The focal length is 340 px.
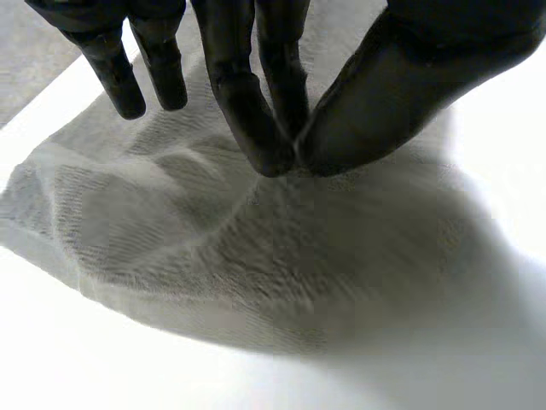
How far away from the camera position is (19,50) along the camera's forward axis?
579 mm

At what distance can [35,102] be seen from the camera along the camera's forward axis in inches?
22.76
